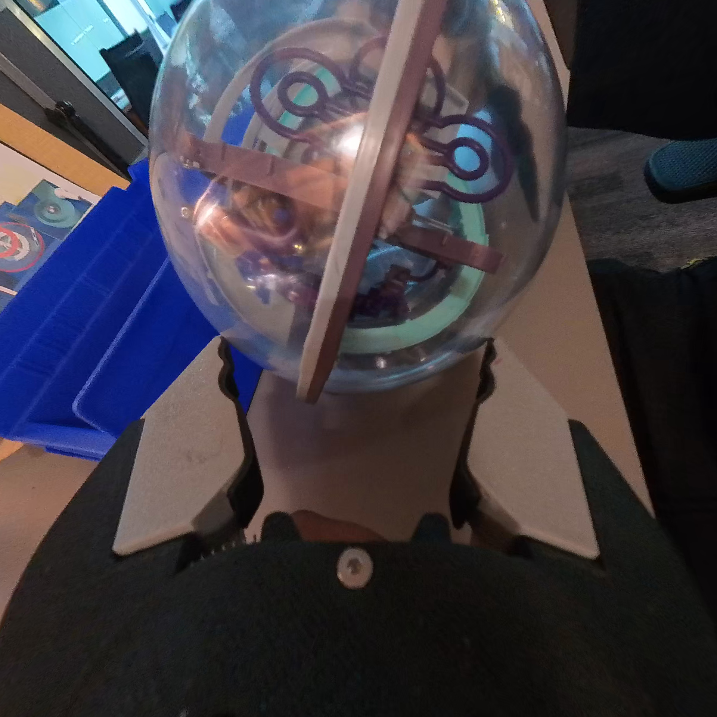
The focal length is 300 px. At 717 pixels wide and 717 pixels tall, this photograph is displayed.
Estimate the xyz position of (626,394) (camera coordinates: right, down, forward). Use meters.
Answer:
(0.239, 0.032, 0.268)

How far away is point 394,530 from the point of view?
0.482 ft

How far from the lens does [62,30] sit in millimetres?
3966

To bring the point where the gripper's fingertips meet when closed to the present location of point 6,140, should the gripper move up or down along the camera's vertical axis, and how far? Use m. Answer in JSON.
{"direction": "up", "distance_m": 0.211}

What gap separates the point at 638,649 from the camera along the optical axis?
0.045 meters

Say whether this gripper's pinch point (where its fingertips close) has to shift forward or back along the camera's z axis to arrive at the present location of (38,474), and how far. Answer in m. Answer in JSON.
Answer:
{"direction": "forward", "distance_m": 0.142}

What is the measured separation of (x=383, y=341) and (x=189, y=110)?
82 millimetres

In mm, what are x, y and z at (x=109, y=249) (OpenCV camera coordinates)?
(-258, -113, 312)

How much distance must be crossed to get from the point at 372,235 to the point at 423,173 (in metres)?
0.021

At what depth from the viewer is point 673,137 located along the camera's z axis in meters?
0.239

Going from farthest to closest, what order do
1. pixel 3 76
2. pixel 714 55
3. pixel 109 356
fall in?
pixel 3 76 > pixel 714 55 > pixel 109 356

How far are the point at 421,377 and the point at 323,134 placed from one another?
0.073 m

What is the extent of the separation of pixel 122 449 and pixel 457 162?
0.109 meters

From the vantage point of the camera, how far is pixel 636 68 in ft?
0.696

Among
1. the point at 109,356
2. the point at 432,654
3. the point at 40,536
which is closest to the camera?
the point at 432,654

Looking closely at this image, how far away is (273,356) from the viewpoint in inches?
3.79

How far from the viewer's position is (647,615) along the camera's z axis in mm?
48

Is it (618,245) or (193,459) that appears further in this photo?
(618,245)

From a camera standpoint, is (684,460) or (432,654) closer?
(432,654)

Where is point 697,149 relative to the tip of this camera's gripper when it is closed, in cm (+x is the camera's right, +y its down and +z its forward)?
(28.9, -16.3, 10.4)

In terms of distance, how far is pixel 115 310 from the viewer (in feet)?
1.024

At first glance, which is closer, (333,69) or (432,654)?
(432,654)

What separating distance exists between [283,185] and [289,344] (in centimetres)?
4.1

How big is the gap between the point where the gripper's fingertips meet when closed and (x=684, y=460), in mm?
277

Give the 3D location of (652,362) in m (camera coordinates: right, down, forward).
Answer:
(0.256, 0.003, 0.263)

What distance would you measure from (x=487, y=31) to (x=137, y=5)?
748.5cm

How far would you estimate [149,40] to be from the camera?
12.464ft
